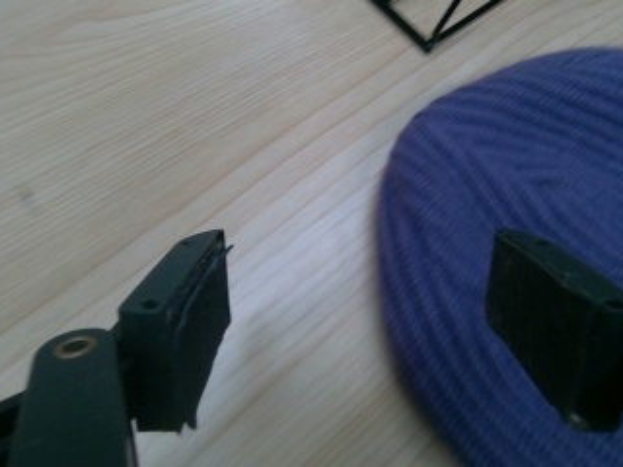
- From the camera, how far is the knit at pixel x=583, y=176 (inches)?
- The camera is 6.6 inches from the knit at pixel x=583, y=176.
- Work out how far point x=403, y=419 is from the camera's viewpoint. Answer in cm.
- Maybe 14.2 centimetres.
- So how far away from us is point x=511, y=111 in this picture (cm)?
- Roughly 17.1 centimetres.
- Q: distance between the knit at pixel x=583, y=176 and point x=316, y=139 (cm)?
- The distance is about 10.9 centimetres.
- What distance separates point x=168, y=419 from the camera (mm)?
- Around 71 millimetres.
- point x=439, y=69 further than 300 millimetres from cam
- no
